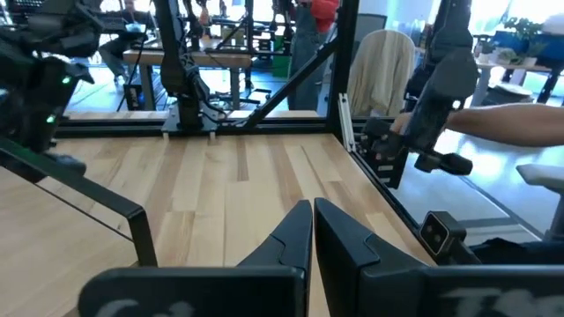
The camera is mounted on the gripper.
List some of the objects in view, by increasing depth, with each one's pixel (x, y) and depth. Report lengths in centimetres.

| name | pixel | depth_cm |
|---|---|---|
| wooden workbench | [207, 202] | 46.1 |
| beige jacket | [382, 69] | 223.2 |
| green potted plant | [535, 48] | 291.8 |
| green potted plant | [506, 55] | 292.2 |
| green potted plant | [525, 30] | 292.3 |
| green potted plant | [486, 47] | 308.9 |

